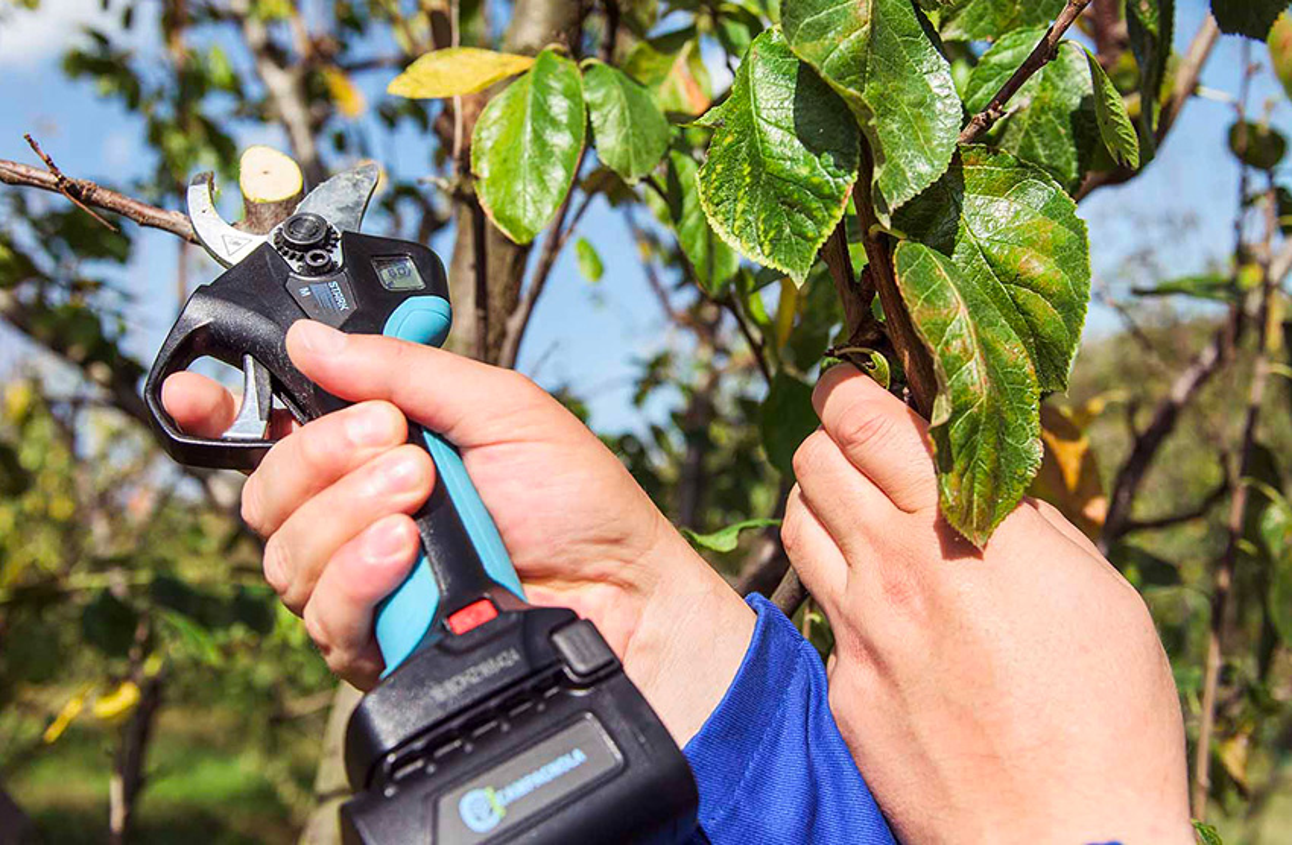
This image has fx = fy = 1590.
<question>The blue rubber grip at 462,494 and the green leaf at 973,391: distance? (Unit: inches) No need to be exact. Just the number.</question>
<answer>5</answer>
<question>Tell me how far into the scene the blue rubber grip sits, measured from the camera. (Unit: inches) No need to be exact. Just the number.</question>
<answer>17</answer>
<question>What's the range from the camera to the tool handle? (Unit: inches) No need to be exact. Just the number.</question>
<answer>16</answer>
